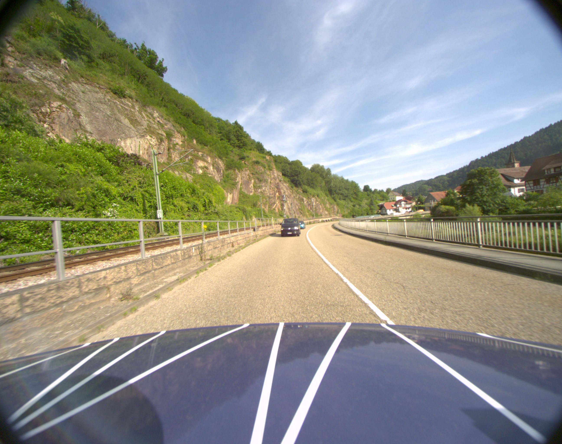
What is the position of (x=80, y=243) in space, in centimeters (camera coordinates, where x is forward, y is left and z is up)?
(1027, 1050, -102)

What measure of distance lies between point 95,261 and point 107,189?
424 inches

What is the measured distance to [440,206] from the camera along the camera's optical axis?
63424 millimetres

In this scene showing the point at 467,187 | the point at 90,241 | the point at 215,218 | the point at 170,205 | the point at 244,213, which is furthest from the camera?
the point at 467,187

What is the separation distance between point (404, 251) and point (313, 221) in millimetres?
65157

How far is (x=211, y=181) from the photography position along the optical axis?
43.6 metres

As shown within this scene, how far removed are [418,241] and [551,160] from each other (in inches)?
2957

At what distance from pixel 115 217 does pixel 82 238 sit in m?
3.83

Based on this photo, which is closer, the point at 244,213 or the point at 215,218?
the point at 215,218

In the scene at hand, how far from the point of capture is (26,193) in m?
11.1

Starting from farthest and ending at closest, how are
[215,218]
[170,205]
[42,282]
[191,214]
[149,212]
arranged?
[215,218] → [191,214] → [170,205] → [149,212] → [42,282]

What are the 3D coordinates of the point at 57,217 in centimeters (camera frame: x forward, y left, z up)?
(1047, 1191, 34)

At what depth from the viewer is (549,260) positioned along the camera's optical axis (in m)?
5.56

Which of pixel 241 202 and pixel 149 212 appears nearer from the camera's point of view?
pixel 149 212

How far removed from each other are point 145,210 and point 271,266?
1705 cm

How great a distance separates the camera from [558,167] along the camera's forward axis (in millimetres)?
50513

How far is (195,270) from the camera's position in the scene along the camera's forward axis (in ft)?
22.8

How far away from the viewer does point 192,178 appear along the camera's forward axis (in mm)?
40438

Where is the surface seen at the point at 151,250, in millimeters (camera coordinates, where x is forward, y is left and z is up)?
(9622, 6381, -1270)

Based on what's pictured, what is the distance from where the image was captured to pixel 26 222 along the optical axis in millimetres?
8426

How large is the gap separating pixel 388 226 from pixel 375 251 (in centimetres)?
593

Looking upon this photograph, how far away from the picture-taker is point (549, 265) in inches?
204

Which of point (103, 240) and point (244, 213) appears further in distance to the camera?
point (244, 213)
